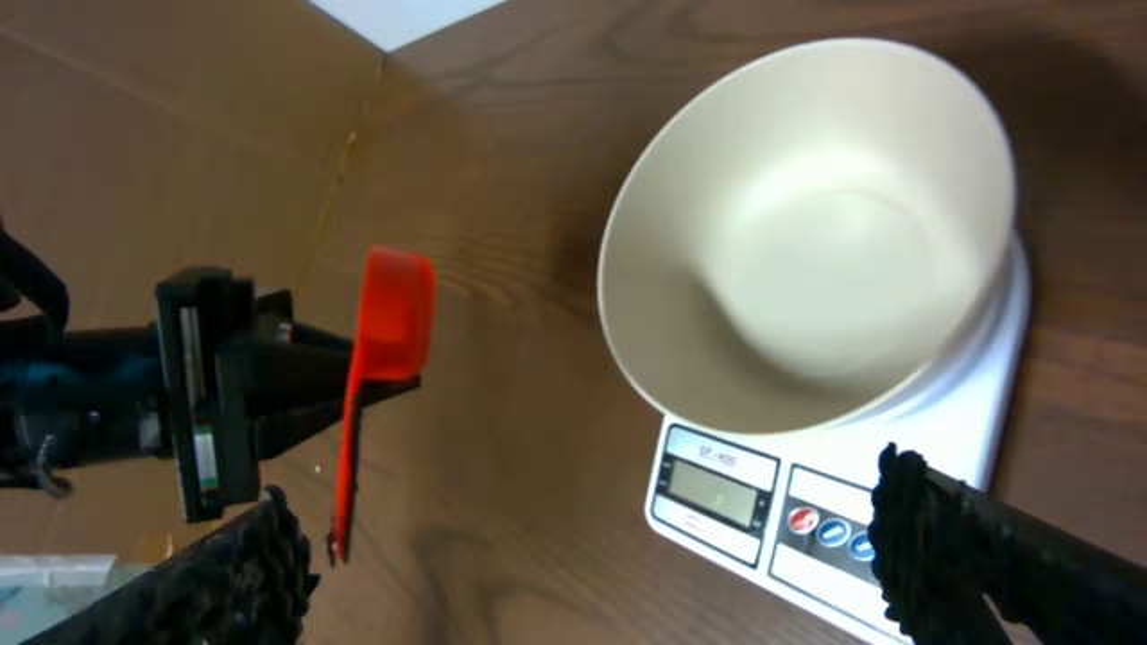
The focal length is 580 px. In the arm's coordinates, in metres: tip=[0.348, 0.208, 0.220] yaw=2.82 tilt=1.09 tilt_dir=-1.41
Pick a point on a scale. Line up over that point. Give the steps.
Scale: at (758, 500)
Spot straight below the gripper: (926, 585)
Offset right in the image ≈ -0.060 m
Offset up in the image ≈ 0.039 m
Image right, in the arm's axes = (cos(yaw), sin(yaw)) = (cos(2.82), sin(2.82)) = (-0.949, 0.316)
Image up, in the arm's axes = (-sin(yaw), cos(yaw)) = (-0.316, -0.949)
Move = offset right * image right + offset up * image up = -0.060 * (-0.949, 0.316) + 0.039 * (-0.316, -0.949) = (0.045, -0.056) m
Target = tip + move = (0.348, 0.208) + (0.045, -0.056) = (0.393, 0.152) m
Length of the move = sqrt(0.045^2 + (-0.056)^2) = 0.072 m
Lined up before moving (within 0.02 m)? 0.072 >= 0.02, so no
